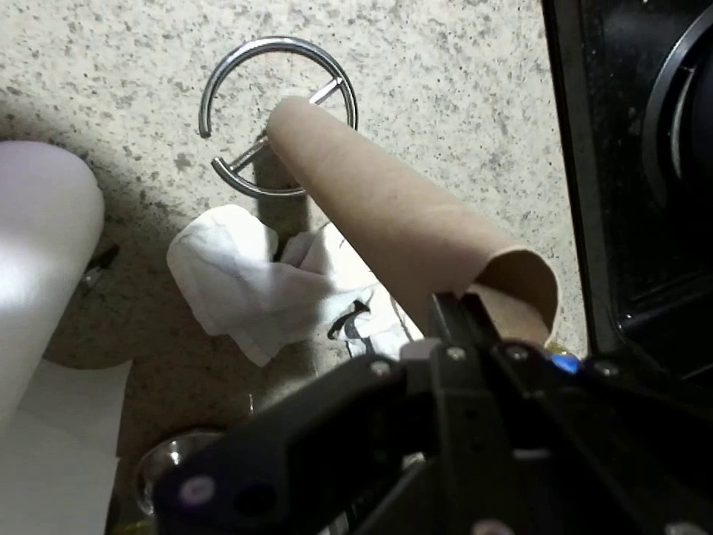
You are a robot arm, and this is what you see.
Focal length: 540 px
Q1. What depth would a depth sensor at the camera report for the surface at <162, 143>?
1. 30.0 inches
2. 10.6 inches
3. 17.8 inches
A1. 3.

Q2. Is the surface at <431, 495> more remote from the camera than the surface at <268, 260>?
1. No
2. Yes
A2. 1.

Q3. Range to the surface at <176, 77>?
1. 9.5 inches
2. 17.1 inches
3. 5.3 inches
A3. 2.

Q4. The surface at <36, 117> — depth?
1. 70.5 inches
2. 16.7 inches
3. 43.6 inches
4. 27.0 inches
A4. 2.

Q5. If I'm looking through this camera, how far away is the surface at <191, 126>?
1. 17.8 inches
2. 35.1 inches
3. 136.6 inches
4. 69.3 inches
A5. 1.

